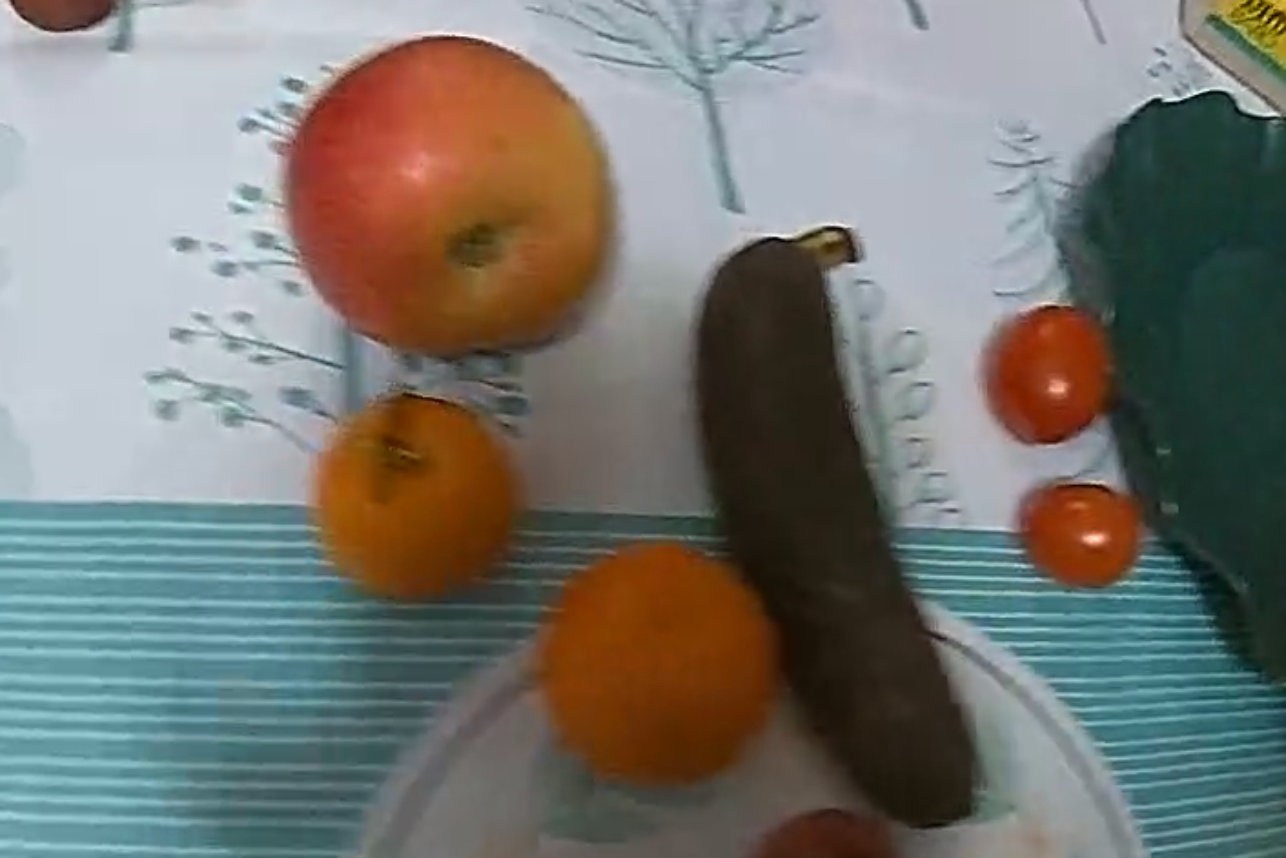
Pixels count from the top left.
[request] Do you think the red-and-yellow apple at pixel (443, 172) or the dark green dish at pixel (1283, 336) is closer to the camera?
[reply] red-and-yellow apple
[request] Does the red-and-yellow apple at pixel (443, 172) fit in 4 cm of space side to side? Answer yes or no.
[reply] no
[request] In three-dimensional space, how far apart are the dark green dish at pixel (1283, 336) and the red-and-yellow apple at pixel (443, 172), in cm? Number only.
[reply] 29.5
